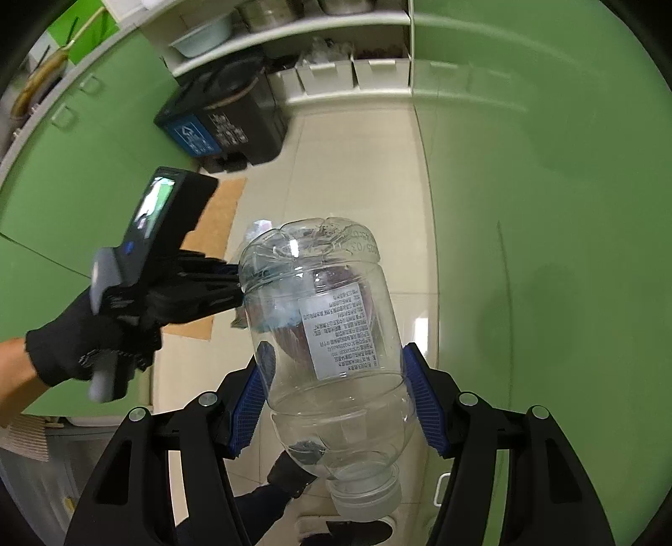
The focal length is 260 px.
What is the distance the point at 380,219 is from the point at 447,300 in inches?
12.89

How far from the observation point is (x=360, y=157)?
31.96 inches

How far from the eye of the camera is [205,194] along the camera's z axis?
0.139 meters

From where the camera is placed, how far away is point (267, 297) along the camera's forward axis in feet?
0.330

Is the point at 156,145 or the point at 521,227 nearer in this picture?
the point at 521,227

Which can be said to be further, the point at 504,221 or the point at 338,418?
the point at 504,221

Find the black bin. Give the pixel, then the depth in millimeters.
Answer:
[223,122], 648 millimeters

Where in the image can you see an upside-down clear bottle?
(324, 336)

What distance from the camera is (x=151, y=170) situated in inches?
26.26

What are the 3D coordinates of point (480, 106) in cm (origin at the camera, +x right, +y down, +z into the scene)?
(18.3, -23.1, 23.5)

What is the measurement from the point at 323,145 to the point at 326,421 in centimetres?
95.7

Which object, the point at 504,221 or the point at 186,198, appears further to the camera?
the point at 504,221

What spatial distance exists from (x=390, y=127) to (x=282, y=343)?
3.268ft

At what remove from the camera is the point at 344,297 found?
9.9 cm

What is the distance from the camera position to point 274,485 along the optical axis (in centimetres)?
50.0

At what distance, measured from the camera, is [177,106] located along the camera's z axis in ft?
1.850

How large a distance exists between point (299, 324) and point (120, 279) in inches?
5.10

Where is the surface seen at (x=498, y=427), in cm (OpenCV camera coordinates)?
(5.2, 4.6, 6.2)

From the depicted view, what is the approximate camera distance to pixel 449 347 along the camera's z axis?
499mm
